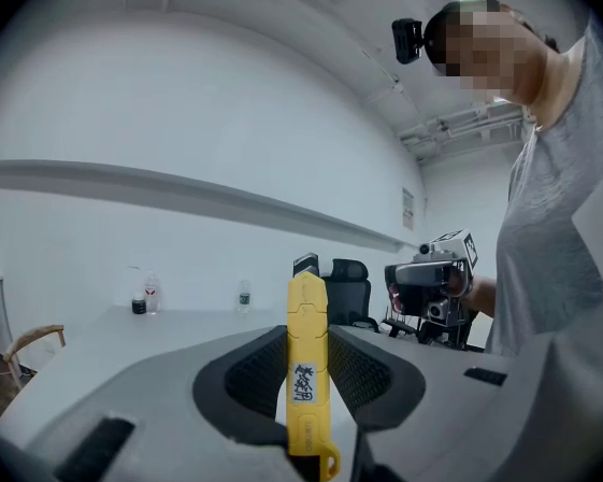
Can you see whether pixel x=330, y=240 or pixel x=280, y=346 is farther from the camera?
pixel x=330, y=240
Estimate how far from the lens the knife located at x=307, y=370 is. Measure in centimeters. No need to be exact. Leave out the unit.
9
What distance is pixel x=321, y=284 from the camera at, in centimeters? No need to be exact. Leave out the unit.
11
How do pixel x=278, y=223 and pixel x=237, y=123 compare, which is closer to the camera?
pixel x=237, y=123
What's the camera depth reading for pixel x=299, y=126, in centimeters? No need to be exact. Leave out the unit.
104
